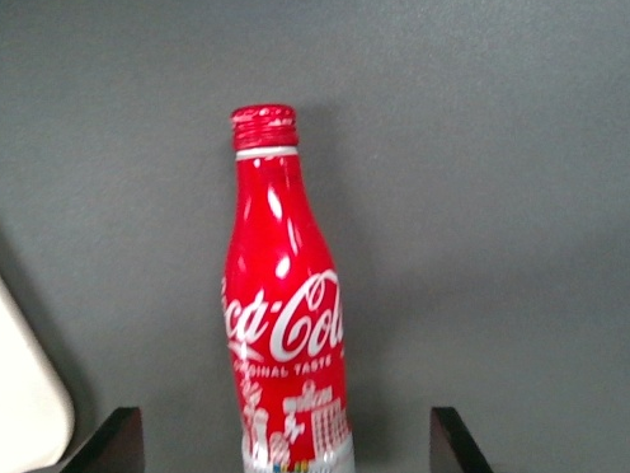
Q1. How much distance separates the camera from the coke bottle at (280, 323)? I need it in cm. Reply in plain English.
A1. 19.6 centimetres from the camera.

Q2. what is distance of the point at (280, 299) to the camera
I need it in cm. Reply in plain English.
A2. It's 19.5 centimetres away.

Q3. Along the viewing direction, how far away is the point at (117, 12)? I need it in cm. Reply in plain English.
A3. 23.3 centimetres.

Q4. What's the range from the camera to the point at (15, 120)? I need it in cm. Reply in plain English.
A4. Looks like 24.2 centimetres.

